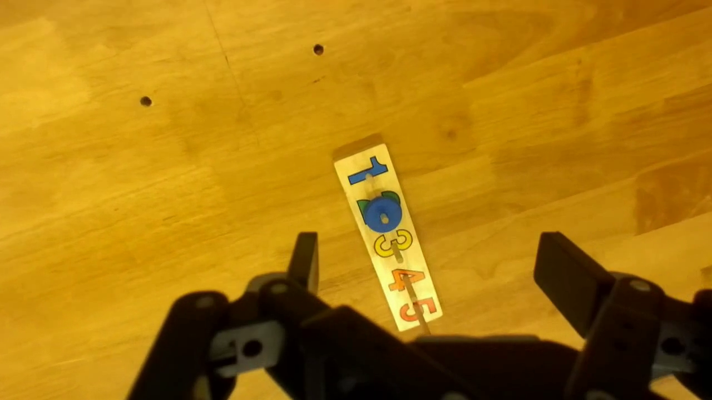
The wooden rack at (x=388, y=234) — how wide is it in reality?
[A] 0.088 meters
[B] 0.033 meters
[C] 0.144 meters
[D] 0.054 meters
D

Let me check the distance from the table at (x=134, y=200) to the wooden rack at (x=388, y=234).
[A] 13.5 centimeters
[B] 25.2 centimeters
B

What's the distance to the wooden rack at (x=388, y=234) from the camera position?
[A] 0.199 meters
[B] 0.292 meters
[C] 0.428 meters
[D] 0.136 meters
C

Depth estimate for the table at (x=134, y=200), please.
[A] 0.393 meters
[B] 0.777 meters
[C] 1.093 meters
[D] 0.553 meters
A

